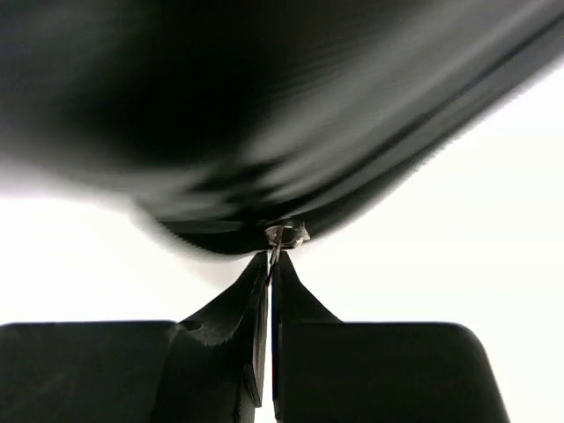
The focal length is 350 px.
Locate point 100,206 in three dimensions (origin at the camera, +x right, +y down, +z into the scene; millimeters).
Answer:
(-132, -5, 249)

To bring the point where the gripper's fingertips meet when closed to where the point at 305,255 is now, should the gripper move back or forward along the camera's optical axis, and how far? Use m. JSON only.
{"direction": "forward", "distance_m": 0.077}

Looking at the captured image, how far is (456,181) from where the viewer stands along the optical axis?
216mm

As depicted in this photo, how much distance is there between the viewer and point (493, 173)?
0.21 meters

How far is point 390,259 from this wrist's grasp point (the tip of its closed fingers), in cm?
10.2

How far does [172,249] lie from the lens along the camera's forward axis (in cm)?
24.1

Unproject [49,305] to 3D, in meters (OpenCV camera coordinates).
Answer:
(-0.172, 0.067, 0.253)

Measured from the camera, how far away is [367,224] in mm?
223

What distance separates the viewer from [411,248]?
219mm

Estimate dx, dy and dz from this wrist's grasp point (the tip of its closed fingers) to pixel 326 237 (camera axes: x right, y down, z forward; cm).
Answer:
(3.3, -0.4, 7.5)

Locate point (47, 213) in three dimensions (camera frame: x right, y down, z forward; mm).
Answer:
(-176, 0, 256)

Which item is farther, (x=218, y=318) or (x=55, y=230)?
(x=55, y=230)

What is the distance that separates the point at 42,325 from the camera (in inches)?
1.33

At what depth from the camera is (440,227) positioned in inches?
8.53

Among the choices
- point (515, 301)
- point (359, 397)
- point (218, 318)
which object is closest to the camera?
point (359, 397)

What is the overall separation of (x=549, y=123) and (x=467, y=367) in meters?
0.24

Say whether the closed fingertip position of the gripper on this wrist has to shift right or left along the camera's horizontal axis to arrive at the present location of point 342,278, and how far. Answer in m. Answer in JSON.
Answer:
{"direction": "right", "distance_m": 0.043}

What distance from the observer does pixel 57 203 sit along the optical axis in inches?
10.00

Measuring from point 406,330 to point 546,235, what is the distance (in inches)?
8.99

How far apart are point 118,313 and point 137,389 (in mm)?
245

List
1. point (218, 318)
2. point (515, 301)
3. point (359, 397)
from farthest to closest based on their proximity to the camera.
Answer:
point (515, 301)
point (218, 318)
point (359, 397)

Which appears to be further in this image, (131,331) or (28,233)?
(28,233)

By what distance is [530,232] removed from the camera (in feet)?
0.69

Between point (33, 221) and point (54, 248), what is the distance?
2.7 cm

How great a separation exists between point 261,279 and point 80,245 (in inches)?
7.86

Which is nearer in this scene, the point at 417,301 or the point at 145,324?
the point at 145,324

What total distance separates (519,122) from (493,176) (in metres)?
0.04
